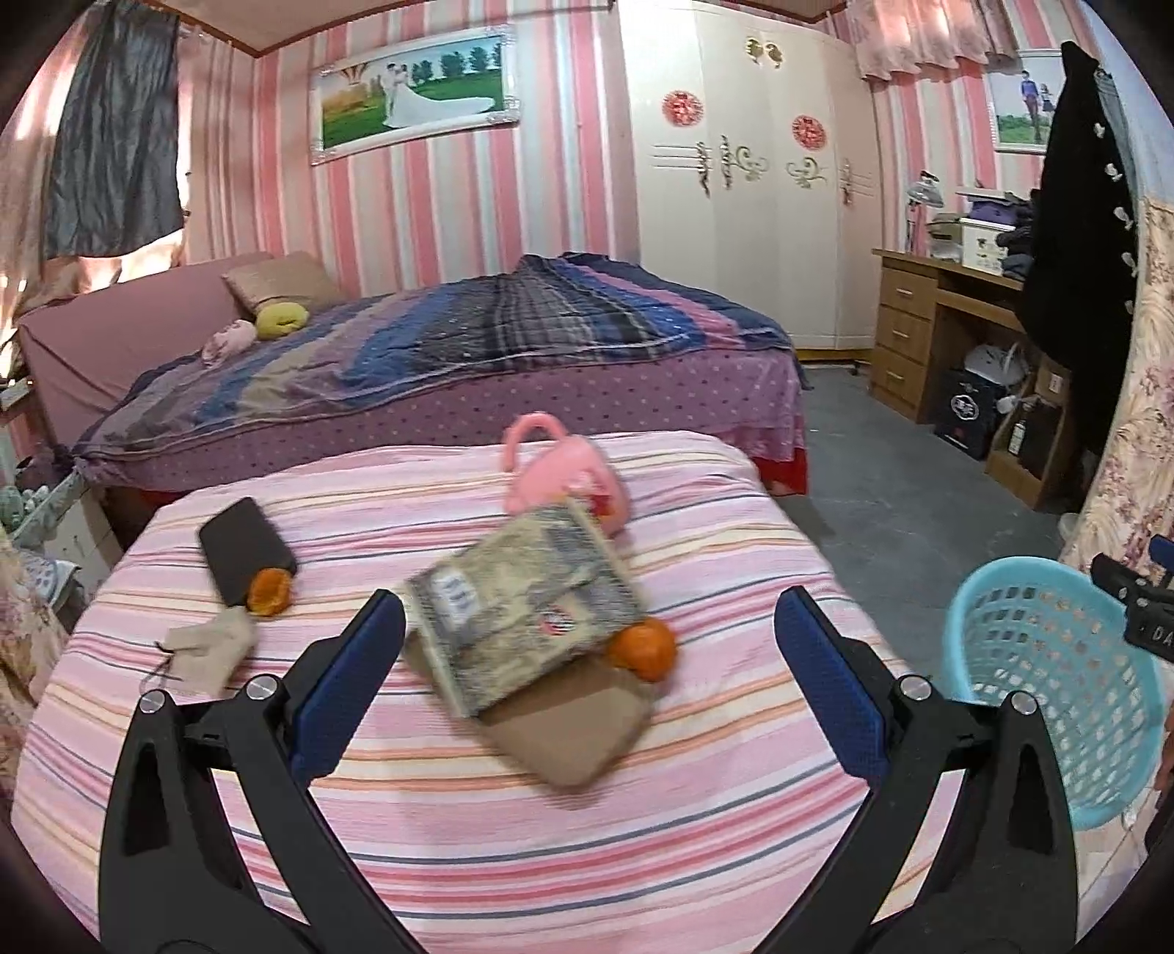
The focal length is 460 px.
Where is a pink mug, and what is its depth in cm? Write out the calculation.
Position in the image: (565, 470)
Edge pixels: (502, 458), (624, 486)
Span in the image = √((624 - 502)² + (486 - 458)²) = 125 px
Physical span ≈ 8.9 cm
Distance = focal length · physical span / span in the image = 460 · 8.9 / 125 = 32.8 cm
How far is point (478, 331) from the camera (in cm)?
94.6
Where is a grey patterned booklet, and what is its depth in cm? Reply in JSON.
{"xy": [524, 624], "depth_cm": 23.5}
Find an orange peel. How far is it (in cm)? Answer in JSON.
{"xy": [646, 646], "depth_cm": 22.3}
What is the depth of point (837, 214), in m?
2.00
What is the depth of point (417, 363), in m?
0.87
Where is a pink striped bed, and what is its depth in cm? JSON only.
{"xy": [513, 844], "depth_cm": 14.9}
